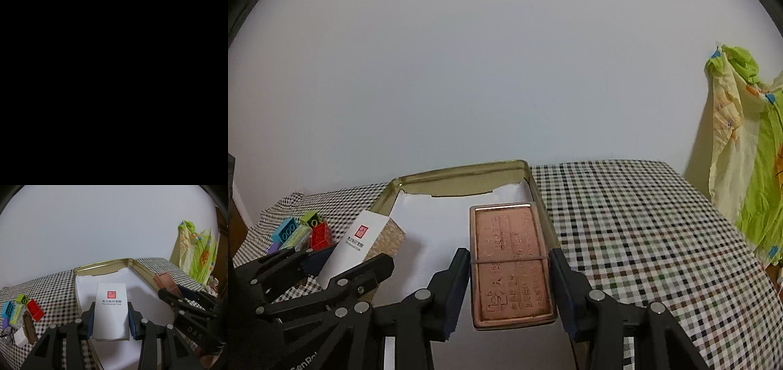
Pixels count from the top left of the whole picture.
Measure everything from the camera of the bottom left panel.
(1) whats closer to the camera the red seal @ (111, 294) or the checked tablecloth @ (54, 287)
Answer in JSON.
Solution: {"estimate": "red seal"}
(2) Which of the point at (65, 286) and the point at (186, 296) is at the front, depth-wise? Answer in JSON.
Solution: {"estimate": "point at (186, 296)"}
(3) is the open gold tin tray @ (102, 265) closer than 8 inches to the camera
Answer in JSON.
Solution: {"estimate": false}
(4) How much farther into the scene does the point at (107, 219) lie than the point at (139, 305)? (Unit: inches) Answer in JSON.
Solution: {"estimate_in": 2.8}
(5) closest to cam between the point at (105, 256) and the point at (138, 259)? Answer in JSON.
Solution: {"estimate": "point at (105, 256)"}
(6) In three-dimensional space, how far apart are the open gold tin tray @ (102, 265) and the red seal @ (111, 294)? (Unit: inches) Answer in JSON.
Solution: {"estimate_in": 6.9}
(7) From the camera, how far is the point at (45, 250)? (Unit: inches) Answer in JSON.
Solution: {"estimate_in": 10.1}
